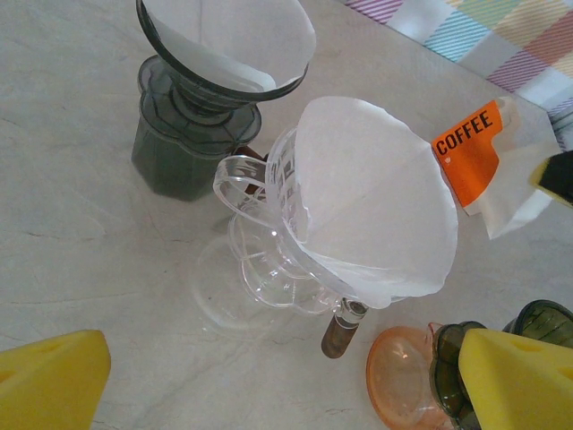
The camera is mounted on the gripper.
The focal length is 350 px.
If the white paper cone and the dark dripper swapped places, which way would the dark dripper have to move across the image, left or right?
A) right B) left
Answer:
A
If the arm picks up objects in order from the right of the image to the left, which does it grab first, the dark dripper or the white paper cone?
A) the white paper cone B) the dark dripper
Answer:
A
